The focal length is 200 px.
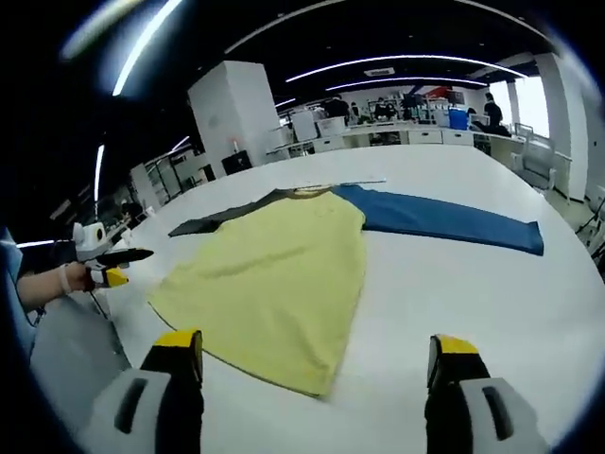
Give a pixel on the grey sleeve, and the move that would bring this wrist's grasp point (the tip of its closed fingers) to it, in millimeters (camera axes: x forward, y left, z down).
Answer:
[204, 224], offset (363, 306, -101)

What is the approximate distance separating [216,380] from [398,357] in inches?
6.20

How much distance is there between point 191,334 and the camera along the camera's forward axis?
0.08m

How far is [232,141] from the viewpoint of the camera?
245.6 cm

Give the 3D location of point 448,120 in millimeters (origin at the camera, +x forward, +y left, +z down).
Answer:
(1640, -1627, -1442)

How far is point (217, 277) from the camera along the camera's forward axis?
272 mm

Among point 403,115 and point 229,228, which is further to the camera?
point 403,115

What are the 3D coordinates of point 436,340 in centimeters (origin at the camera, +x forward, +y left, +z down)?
(7.6, -6.2, 5.0)

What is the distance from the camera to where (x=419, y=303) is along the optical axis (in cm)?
15.9

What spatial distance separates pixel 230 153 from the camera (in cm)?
257.6

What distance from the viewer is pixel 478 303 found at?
132mm

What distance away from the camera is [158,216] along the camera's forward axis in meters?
1.01

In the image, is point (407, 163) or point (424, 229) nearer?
point (424, 229)

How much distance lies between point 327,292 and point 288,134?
104.06 inches

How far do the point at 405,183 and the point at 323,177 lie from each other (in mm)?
260

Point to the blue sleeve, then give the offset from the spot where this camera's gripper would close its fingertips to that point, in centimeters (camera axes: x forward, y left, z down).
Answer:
(444, 222), offset (11.8, -18.3, -8.3)

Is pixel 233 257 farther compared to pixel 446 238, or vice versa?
pixel 233 257

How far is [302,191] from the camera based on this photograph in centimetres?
49.1

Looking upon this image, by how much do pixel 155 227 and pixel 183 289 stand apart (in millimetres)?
747
